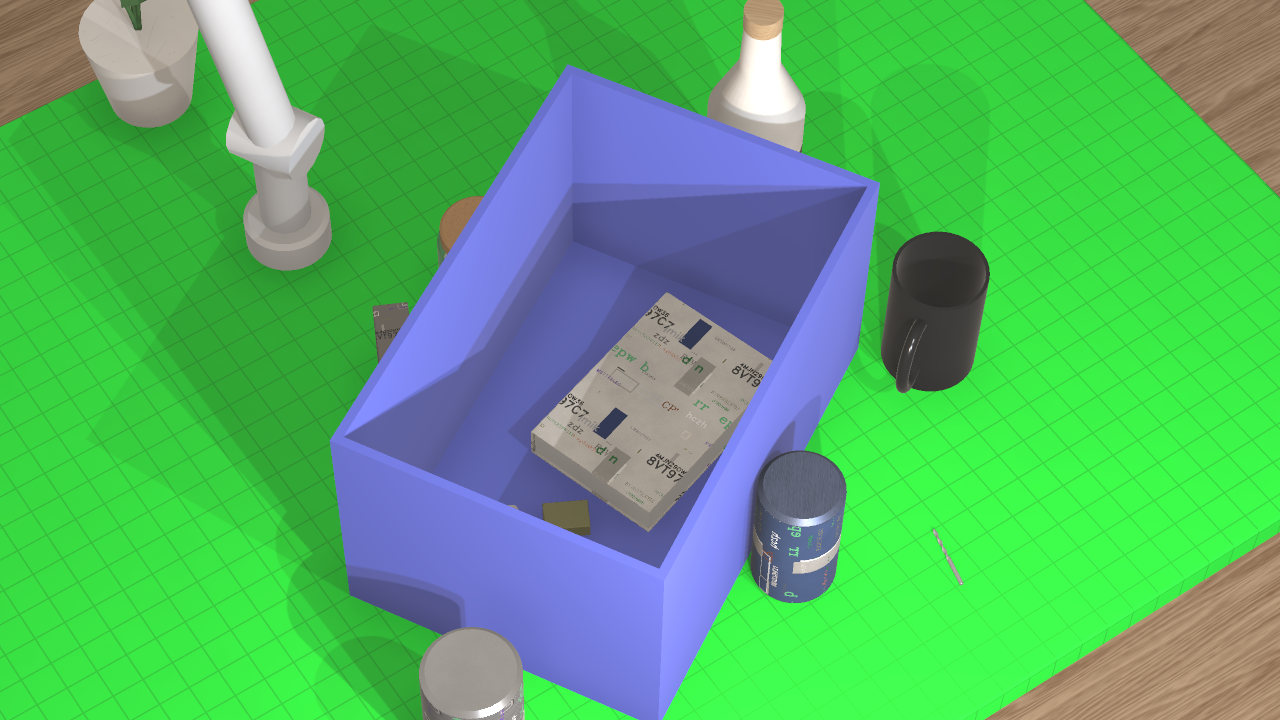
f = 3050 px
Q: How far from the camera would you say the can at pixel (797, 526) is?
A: 2.23 meters.
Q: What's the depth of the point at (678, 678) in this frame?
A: 2.27 meters.
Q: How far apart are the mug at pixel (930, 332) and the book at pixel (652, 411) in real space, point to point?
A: 0.23 meters.
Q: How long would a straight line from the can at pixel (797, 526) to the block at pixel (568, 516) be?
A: 0.21 meters.
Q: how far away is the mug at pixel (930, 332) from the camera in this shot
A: 2.37 meters.
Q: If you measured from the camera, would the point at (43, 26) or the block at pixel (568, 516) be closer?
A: The block at pixel (568, 516).
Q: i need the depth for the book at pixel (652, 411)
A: 2.39 meters.
